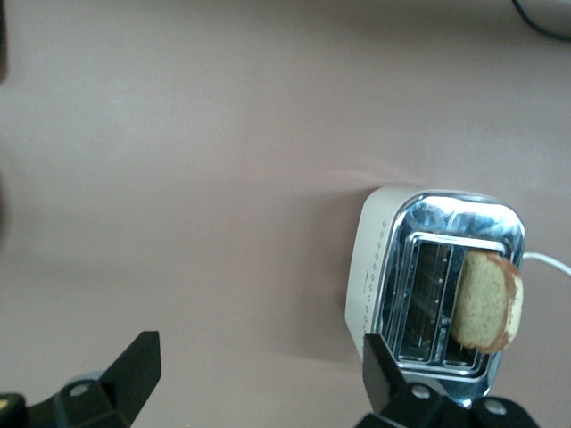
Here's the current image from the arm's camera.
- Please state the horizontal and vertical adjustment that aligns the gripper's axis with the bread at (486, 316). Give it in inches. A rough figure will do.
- Right 9 in, down 3 in.
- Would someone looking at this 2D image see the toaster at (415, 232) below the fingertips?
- No.
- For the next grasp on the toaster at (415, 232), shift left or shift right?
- Right.
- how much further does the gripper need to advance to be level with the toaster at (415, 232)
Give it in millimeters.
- 212 mm.
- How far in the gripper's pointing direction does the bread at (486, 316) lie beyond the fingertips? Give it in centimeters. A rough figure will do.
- 19 cm.
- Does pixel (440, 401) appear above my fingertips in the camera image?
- No.
